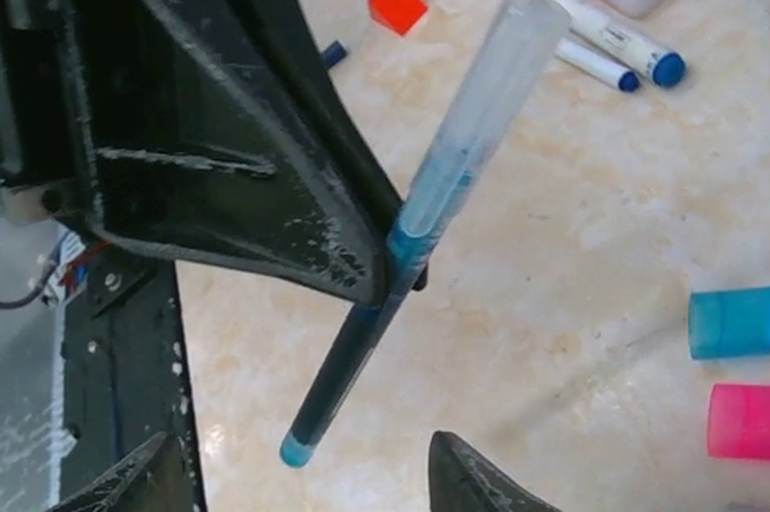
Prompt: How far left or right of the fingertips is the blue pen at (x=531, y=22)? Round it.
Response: 3 centimetres to the right

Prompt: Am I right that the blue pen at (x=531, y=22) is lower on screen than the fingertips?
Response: no

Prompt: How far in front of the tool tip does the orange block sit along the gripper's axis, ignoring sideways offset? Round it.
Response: 41 centimetres

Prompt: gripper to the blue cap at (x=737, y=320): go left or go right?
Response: right

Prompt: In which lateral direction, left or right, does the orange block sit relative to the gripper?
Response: right

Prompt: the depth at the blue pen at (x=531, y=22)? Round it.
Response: 11 centimetres

